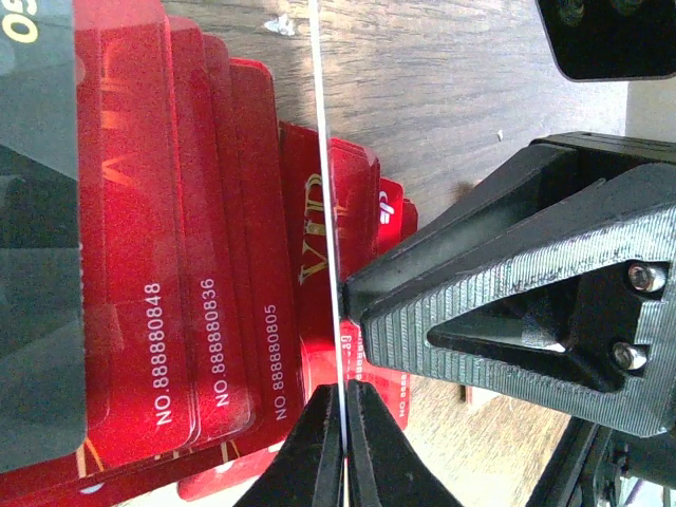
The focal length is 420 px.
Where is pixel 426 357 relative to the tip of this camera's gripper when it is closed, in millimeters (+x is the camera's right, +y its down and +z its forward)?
(20, -10, 5)

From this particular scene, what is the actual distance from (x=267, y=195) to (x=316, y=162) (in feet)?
0.06

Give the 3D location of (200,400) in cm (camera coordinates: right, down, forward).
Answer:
(-3.0, 3.0, 8.6)

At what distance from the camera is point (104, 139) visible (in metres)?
0.07

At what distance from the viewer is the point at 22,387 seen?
0.07 metres

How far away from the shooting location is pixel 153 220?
0.263ft

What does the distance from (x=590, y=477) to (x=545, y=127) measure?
27.8 cm

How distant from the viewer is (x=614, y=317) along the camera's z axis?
0.10 m

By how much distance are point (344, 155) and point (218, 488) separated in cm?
9.1

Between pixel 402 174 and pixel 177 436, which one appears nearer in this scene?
pixel 177 436

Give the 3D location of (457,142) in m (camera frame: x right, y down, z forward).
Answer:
(0.051, -0.051, 0.183)

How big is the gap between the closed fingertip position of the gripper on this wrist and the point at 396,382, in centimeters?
5.3

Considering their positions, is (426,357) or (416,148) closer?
(426,357)

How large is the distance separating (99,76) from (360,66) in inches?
3.38

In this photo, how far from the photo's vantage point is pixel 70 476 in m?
0.07

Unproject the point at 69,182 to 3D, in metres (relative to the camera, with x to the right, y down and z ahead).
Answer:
(-0.046, -0.013, 0.070)

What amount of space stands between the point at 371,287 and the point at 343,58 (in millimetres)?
74

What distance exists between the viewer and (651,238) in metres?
0.08

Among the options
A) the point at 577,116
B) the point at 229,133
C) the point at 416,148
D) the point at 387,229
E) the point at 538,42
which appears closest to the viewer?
the point at 229,133

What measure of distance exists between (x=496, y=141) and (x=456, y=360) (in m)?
0.15

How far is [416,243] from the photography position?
0.12m

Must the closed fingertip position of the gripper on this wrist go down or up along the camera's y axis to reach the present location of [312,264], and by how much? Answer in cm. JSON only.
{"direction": "up", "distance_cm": 3.3}

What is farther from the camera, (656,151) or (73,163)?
(656,151)

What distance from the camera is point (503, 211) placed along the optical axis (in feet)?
0.39

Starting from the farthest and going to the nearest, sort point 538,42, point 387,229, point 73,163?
point 538,42 > point 387,229 > point 73,163

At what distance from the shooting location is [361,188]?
12.2 centimetres

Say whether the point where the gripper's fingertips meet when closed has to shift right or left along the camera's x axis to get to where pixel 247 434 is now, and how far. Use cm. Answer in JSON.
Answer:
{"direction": "left", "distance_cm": 2.3}
